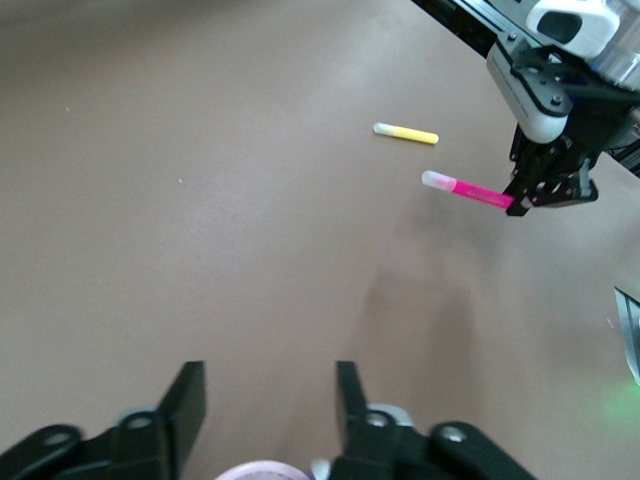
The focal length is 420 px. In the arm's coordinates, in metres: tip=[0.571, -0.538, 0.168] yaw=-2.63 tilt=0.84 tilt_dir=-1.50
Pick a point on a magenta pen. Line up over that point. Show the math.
Magenta pen: pixel (491, 197)
Where the gripper would land: (174, 453)
Error right in the image ~ 0.273 m
Error up in the image ~ 0.241 m
Image right, in the arm's axes = (cos(yaw), sin(yaw)) = (cos(-2.63), sin(-2.63)) = (-0.872, -0.490)
Image up, in the arm's axes = (-sin(yaw), cos(yaw)) = (0.490, -0.872)
Move = error right * image right + error up * image up = 0.273 * (-0.872, -0.490) + 0.241 * (0.490, -0.872) = (-0.120, -0.344) m
New position = tip + move = (0.571, -0.538) + (-0.120, -0.344) = (0.451, -0.882) m
Distance to move = sqrt((-0.120)**2 + (-0.344)**2) = 0.364 m
Already lined up (within 0.02 m)? 0.364 >= 0.02, so no
